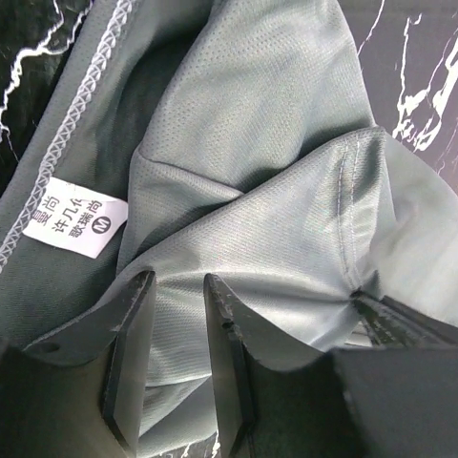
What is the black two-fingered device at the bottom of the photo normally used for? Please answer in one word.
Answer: Gripping
Estimate how far the white size label at (75, 217) sits to the left or right of the gripper tips.
Answer: left 3.3 cm
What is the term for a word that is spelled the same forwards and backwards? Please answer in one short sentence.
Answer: Such a word is called a palindrome.
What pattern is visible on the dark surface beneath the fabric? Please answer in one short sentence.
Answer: The dark surface has a marble-like pattern of irregular white veins.
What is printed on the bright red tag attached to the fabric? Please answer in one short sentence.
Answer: The tag is white rather than red, and it bears Chinese characters and a circled letter.
